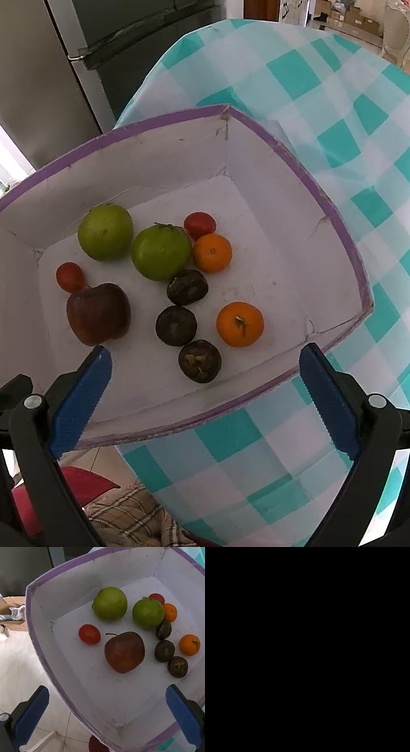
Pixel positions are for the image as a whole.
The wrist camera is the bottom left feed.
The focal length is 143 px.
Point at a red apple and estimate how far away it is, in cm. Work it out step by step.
Position in the image: (124, 652)
Opposite edges: (105, 658), (144, 647)
Size in pixels = sqrt((144 - 105)^2 + (658 - 647)^2) = 41 px
Physical size ≈ 6.2 cm
Depth = focal length * physical size / size in pixels = 143 * 6.2 / 41 = 21.6 cm
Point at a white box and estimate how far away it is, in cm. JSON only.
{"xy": [71, 587], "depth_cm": 22.0}
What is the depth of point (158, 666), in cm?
25.4
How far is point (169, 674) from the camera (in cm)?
25.1
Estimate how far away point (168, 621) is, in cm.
25.4
